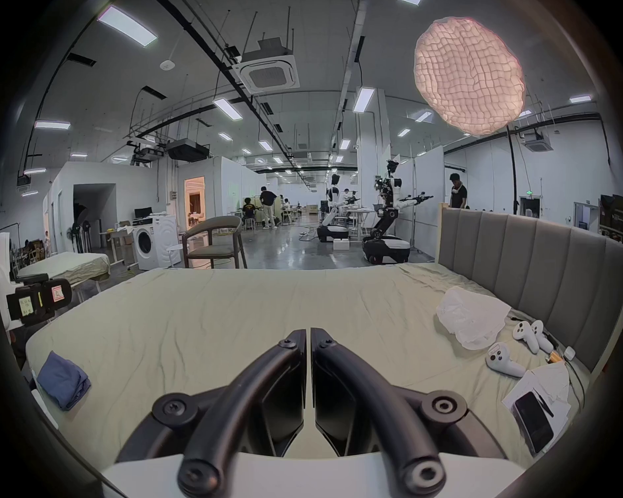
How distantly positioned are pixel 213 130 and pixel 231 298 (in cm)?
963.6

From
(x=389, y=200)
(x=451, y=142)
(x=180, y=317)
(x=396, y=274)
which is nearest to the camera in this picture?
(x=180, y=317)

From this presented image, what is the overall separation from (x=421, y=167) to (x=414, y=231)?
122.2cm

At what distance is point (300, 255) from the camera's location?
3315 mm

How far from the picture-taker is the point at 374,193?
5757 millimetres

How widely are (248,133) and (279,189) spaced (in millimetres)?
3250

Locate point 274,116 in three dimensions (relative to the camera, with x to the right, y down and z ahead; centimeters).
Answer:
(-155.1, -558.4, 653.7)

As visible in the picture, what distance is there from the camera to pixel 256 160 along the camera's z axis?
7.833 m

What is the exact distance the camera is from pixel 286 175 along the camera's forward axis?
25.421ft

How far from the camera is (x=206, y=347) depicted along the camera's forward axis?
1.341 ft

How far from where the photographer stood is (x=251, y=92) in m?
2.801

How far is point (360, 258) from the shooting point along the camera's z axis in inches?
117.02

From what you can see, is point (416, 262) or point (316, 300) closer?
point (316, 300)

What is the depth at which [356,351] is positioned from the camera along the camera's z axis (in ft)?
1.368

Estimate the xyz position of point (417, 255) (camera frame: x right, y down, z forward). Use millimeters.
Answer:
(1837, 108, 2933)

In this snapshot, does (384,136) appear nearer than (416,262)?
No

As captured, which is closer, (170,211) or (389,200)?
(389,200)

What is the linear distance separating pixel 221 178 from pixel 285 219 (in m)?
3.143

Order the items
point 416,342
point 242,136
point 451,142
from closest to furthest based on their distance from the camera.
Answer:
point 416,342 → point 451,142 → point 242,136

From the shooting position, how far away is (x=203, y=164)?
21.179 feet

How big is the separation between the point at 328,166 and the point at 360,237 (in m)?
5.152

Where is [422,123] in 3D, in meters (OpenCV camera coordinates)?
(4.893, -5.538, 6.143)

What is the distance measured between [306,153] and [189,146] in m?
5.029
